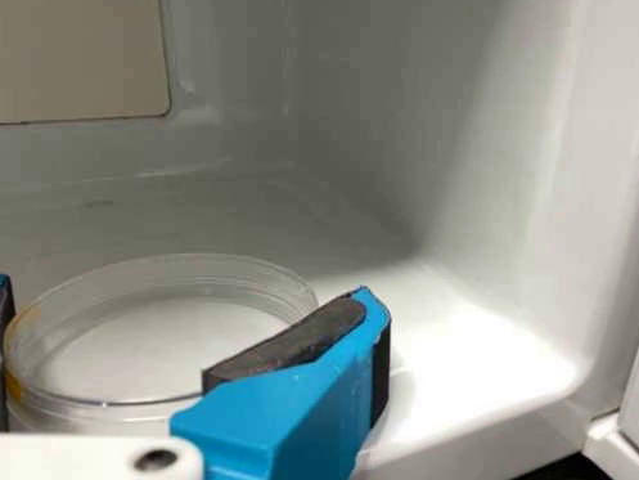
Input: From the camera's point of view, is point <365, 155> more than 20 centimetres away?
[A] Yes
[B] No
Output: [A] Yes
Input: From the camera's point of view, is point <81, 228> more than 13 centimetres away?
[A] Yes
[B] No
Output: [A] Yes
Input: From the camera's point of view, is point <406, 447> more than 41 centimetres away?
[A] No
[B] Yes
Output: [A] No
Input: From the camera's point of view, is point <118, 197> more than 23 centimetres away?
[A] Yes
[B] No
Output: [A] Yes
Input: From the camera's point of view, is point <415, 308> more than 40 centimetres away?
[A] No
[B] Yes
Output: [A] No
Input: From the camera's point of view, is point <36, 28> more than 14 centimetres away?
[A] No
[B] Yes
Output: [B] Yes
